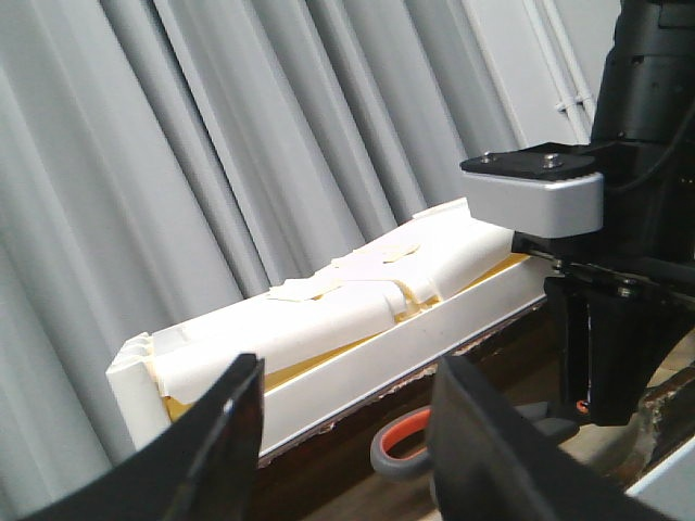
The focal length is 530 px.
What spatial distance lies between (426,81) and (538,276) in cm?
72.9

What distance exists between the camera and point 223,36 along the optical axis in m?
0.85

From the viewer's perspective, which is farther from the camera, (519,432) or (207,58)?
(207,58)

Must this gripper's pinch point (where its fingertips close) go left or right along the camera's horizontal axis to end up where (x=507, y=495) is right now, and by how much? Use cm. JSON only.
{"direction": "right", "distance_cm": 2.1}

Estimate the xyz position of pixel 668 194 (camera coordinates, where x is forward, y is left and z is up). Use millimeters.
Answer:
(227, -135, 19)

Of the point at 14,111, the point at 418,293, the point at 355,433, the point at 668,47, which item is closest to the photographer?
the point at 668,47

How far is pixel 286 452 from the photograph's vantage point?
0.897ft

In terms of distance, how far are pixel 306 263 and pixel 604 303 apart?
650mm

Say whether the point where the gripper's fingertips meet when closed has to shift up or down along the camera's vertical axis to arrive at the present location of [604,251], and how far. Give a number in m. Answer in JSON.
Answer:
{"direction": "up", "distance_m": 0.027}

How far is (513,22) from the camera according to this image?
1071 mm

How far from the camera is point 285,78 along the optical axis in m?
0.86

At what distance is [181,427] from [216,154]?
76.6 cm

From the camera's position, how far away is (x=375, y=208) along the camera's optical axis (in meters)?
0.91

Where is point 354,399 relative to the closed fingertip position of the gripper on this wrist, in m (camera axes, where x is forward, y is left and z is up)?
(0.180, -0.004, -0.056)

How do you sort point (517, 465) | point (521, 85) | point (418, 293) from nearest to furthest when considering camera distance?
point (517, 465) < point (418, 293) < point (521, 85)

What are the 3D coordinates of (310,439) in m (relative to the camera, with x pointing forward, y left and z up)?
(0.278, 0.020, -0.104)

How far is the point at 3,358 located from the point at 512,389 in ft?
2.07

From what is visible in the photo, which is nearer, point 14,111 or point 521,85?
point 14,111

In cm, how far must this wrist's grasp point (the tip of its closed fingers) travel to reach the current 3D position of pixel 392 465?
16.5

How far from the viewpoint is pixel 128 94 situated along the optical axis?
763 millimetres

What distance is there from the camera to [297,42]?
0.89 meters

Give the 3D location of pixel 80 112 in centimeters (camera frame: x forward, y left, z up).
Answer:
(77.4, 38.3, 18.1)

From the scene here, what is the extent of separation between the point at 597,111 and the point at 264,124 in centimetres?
66.4

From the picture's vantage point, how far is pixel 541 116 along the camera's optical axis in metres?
1.07

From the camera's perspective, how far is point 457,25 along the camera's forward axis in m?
1.05

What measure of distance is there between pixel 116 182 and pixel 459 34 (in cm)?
69.1

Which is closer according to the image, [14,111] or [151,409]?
[151,409]
